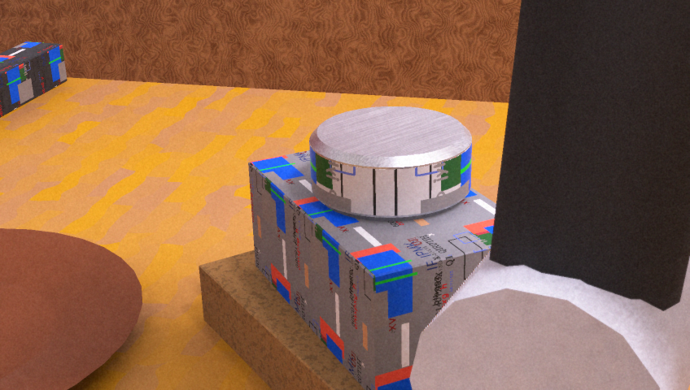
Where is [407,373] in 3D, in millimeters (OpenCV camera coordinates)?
(30, 86, 501)

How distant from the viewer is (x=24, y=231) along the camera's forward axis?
74.6 cm

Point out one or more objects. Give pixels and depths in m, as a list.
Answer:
- can [390,163]: 0.510 m

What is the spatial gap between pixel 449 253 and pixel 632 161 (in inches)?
8.13

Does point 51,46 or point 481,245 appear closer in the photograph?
point 481,245

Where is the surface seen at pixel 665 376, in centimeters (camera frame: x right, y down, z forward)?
(9.2, 5.2, 30.1)

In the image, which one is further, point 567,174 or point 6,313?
point 6,313

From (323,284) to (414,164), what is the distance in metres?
0.08

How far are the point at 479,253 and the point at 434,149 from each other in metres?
0.06

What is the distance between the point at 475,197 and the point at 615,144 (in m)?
0.26

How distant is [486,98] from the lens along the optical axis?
1.40 meters

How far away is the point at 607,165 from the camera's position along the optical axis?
291 mm

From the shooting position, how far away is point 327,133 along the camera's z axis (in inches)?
21.42

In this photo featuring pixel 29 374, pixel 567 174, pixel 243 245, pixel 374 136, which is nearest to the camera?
pixel 567 174

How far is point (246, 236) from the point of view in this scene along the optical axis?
76.4 centimetres

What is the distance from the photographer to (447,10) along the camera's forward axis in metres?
1.37

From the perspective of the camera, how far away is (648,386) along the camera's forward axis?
0.970 ft

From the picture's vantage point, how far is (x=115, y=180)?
870 mm
